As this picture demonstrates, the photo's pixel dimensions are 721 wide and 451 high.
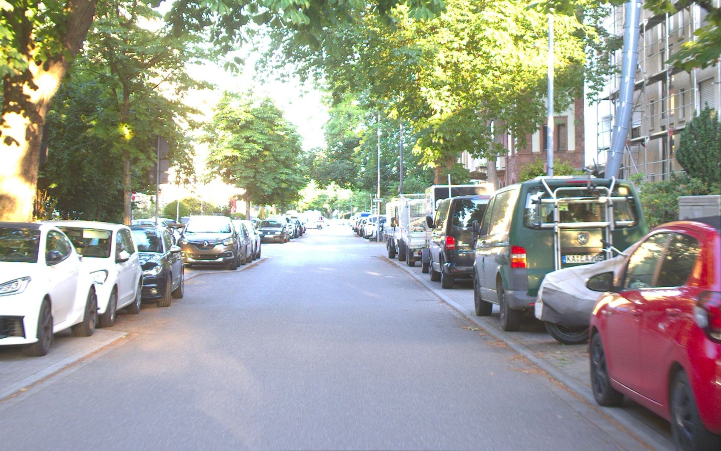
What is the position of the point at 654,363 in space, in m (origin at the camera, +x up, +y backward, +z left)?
(-0.92, -8.38, -1.93)

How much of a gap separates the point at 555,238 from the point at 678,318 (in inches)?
326

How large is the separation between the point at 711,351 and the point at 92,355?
8548 mm

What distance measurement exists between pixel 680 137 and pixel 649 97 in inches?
368

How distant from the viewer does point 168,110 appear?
3291 centimetres

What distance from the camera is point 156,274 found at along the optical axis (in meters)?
21.4

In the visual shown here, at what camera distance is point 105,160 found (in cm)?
3716

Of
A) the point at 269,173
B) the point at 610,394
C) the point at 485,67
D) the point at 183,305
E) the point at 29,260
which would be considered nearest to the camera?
the point at 610,394

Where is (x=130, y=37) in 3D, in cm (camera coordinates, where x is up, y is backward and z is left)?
(436, -3072, 544)

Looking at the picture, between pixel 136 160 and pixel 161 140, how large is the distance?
894 mm

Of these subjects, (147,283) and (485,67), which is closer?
(147,283)

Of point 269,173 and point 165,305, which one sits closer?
point 165,305

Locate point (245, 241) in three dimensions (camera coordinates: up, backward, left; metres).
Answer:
(-0.58, -37.60, 3.29)

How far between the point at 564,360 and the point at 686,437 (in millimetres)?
5365

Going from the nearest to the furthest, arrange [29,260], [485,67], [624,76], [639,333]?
[639,333] < [29,260] < [485,67] < [624,76]

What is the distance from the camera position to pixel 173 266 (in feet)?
73.4

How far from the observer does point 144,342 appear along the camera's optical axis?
51.9 ft

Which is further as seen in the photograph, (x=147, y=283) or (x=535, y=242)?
(x=147, y=283)

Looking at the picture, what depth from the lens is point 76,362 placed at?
1344 centimetres

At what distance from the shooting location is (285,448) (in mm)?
8260

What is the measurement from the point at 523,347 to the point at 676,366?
7048mm

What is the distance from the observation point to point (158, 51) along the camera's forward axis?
3173 cm

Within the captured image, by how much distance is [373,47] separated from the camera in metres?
46.7
